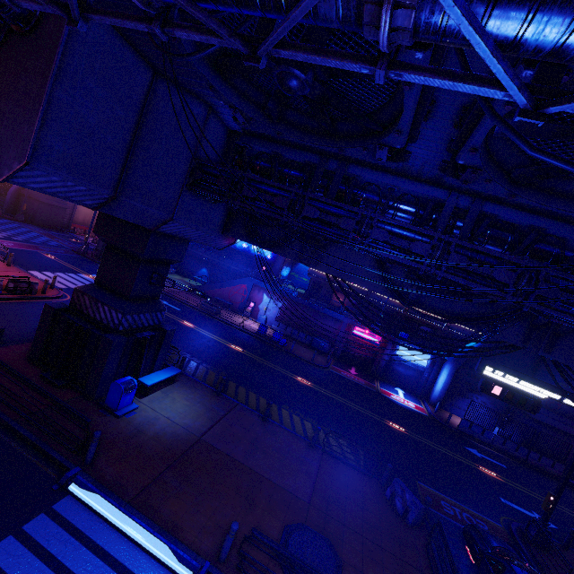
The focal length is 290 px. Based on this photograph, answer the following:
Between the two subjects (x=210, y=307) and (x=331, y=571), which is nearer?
(x=331, y=571)

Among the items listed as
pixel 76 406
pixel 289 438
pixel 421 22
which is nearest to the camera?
pixel 421 22

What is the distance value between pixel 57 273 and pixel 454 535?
108ft

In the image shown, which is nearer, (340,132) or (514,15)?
(514,15)

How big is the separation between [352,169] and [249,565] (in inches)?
514

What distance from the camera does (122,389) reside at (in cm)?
1146

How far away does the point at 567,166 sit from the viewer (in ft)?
9.05

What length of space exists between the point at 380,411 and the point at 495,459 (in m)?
9.22

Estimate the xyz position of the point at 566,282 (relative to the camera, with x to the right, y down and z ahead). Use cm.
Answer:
(823, -12, 845)

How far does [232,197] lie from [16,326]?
46.4ft

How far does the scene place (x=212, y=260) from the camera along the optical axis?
4472 centimetres

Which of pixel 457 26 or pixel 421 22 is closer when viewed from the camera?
pixel 457 26

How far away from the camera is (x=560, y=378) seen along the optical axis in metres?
24.0

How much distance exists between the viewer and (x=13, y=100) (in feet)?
25.5

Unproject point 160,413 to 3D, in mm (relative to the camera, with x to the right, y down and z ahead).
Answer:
(-5540, 5540, 12617)

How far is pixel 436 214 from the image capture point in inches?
452

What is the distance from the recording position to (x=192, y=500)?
30.0 ft

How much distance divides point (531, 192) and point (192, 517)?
1260 cm

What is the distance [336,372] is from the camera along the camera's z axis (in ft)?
92.5

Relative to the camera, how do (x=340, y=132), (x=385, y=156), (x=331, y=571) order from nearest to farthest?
(x=385, y=156)
(x=340, y=132)
(x=331, y=571)

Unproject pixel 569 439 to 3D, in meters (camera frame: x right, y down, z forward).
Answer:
(23.03, 12.37, 23.36)

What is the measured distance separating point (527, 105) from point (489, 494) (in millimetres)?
22128

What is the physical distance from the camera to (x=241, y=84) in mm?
7332
